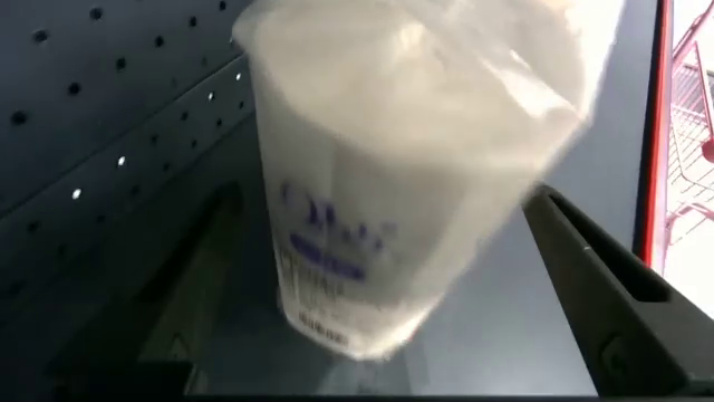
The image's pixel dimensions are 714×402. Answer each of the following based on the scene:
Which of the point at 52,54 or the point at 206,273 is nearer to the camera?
the point at 206,273

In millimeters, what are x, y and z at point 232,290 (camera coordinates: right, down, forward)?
(-72, 48, 208)

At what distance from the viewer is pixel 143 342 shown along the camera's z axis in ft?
0.214

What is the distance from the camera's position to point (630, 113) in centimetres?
32.2

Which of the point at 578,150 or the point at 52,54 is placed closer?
the point at 52,54

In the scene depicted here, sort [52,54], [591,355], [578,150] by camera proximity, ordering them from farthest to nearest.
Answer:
[578,150]
[52,54]
[591,355]

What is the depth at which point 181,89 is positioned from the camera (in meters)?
0.229

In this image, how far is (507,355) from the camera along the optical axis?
0.636 feet

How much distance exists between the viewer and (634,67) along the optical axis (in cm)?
36.8

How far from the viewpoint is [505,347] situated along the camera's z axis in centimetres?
19.6

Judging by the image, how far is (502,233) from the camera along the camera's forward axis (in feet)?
0.784

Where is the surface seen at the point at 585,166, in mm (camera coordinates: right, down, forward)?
(176, -31, 279)

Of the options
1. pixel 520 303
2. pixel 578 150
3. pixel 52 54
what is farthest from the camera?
pixel 578 150

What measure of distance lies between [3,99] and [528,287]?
0.922 ft

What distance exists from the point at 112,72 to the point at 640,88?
0.432 m

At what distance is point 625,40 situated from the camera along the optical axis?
40.1cm

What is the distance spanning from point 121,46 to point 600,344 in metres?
0.240

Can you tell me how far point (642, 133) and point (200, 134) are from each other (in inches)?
13.98

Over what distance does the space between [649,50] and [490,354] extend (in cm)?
39.9

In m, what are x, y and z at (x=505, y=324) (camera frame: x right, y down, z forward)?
(0.083, 0.066, 0.204)

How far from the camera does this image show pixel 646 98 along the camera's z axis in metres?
0.335

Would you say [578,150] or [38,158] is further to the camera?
[578,150]
